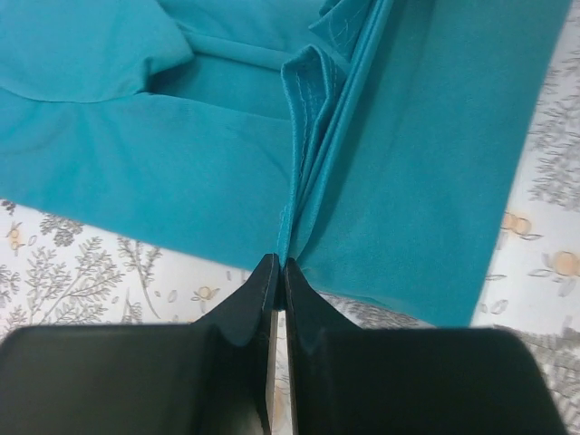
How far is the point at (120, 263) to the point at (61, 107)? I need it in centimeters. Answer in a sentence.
In the real scene, the point at (120, 263) and the point at (61, 107) are separated by 11.6 cm, point to point.

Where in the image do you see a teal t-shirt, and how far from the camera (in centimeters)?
(426, 154), 19.4 cm

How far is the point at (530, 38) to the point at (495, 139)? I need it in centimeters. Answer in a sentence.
The 3D distance between the point at (530, 38) and the point at (495, 139) comes to 5.7 cm.

